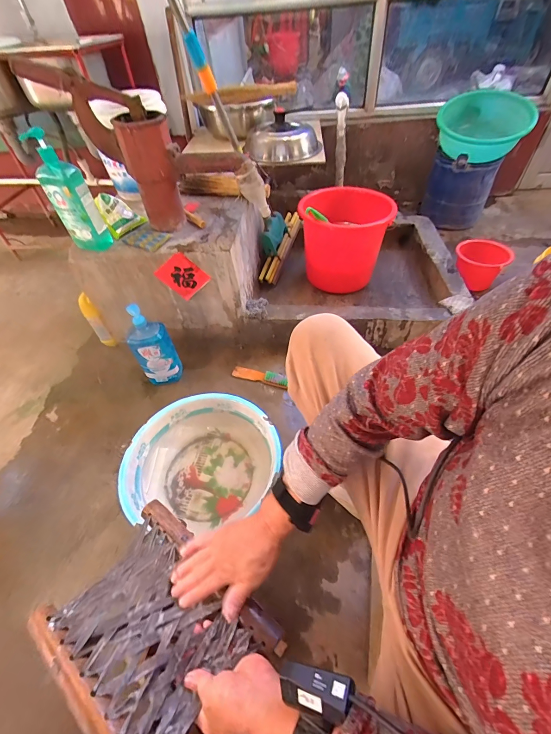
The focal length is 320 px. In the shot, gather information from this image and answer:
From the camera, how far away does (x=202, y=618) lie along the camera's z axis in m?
0.43

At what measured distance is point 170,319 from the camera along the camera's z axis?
3.569 feet

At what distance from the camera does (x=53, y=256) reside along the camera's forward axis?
1606 millimetres

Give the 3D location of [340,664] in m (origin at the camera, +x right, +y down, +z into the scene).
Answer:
(0.120, 0.552, 0.600)

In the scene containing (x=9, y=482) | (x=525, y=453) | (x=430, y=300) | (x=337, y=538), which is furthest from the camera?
(x=430, y=300)

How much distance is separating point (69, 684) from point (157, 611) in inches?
4.48

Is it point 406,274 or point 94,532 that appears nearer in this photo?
point 94,532

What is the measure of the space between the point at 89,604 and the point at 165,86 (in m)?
2.08

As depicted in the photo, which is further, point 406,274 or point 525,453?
point 406,274

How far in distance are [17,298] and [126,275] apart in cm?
86.6

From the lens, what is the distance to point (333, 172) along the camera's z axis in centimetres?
187.3

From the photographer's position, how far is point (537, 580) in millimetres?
202

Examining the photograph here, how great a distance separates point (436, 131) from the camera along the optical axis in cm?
169.7

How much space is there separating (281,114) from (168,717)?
174.8 cm

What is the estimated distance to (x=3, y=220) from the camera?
6.704 ft

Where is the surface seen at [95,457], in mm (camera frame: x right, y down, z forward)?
(-491, 249, 884)

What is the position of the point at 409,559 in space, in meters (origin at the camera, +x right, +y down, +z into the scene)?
(0.145, 0.210, 0.352)

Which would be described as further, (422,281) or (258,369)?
(422,281)

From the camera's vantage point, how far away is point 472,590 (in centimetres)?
23.0

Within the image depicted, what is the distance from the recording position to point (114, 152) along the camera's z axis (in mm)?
862

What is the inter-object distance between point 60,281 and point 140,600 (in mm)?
1567

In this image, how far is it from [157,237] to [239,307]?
30.9cm

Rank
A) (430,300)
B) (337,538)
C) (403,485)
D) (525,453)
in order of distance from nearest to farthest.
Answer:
(525,453), (403,485), (337,538), (430,300)
